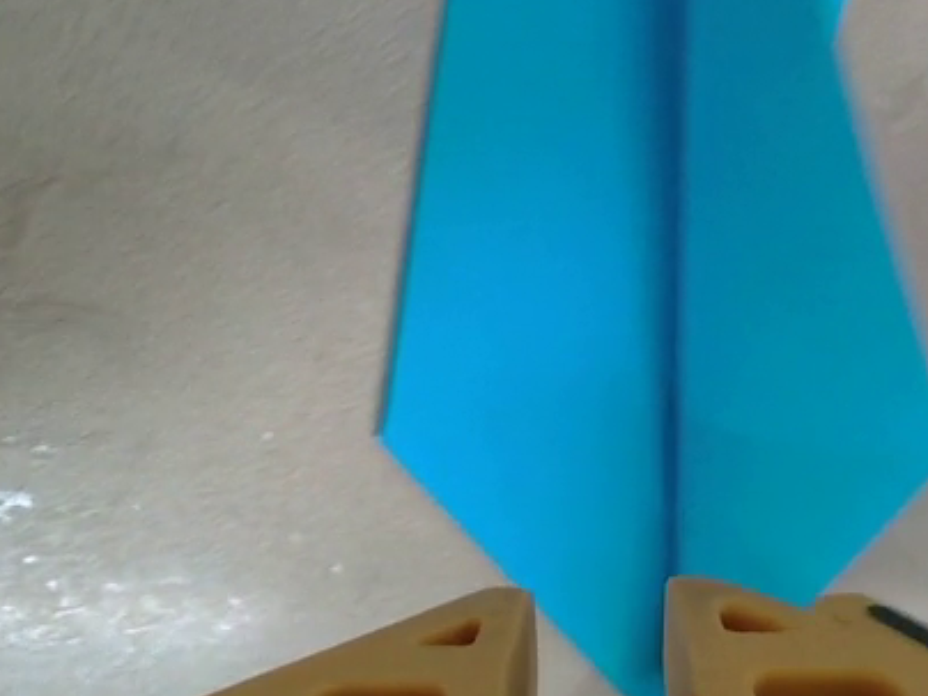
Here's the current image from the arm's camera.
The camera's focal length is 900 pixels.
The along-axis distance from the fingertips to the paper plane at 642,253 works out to 3.4 in.
